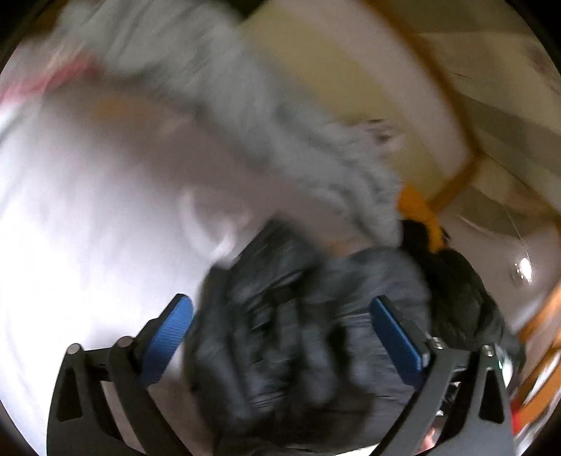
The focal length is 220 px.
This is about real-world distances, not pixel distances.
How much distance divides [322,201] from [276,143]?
246 mm

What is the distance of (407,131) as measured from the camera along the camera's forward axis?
893 millimetres

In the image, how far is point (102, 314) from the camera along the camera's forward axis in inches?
4.30

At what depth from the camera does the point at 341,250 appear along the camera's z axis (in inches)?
20.04

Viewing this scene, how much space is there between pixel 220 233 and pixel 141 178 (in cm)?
13.0

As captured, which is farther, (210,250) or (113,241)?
(210,250)

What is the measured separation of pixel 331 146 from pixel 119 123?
1.844 feet

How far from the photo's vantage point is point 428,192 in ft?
3.699

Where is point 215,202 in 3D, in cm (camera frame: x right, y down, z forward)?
(-9.5, -4.8, 31.3)

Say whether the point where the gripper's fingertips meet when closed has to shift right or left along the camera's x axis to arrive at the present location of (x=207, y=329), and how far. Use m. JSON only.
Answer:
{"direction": "left", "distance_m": 0.058}

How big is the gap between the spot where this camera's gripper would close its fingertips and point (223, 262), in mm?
129

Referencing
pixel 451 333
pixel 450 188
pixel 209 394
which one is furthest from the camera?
pixel 450 188

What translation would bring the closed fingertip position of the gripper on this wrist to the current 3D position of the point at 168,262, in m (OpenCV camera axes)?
(-0.107, -0.008, 0.059)

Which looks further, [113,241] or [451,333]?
[451,333]

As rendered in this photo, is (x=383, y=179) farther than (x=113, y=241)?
Yes

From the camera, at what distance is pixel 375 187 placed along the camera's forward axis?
68.5 centimetres

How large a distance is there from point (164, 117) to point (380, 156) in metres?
0.826

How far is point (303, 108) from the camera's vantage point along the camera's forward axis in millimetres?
557

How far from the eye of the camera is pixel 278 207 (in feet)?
1.455

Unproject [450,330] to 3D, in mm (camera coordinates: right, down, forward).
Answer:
(542, 303, 470)

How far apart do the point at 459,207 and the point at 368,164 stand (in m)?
0.868

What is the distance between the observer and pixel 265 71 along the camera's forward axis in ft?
1.423

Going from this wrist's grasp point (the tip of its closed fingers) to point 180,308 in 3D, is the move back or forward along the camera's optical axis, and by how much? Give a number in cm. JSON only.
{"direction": "back", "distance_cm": 3.8}

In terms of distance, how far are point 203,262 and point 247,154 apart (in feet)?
1.187

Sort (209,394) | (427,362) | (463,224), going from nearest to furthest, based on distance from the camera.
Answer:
1. (427,362)
2. (209,394)
3. (463,224)

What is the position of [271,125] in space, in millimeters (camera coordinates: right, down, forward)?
(-17, -259, 465)

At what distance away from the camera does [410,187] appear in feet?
3.117
